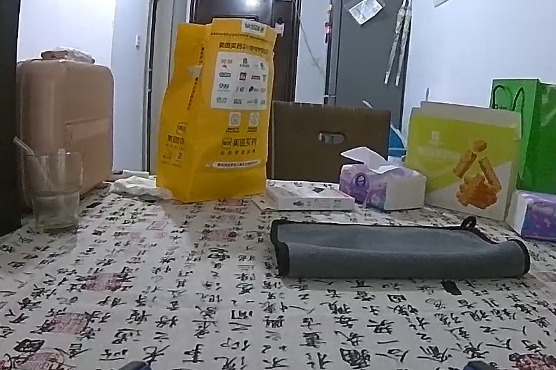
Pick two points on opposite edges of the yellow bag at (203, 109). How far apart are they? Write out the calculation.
Physical span ≈ 18.4 cm
Edges: (162, 106), (269, 114)
Apparent span = sqrt((269 - 162)^2 + (114 - 106)^2) = 107 px
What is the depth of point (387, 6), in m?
3.072
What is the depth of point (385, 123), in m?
1.539
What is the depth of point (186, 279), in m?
0.455
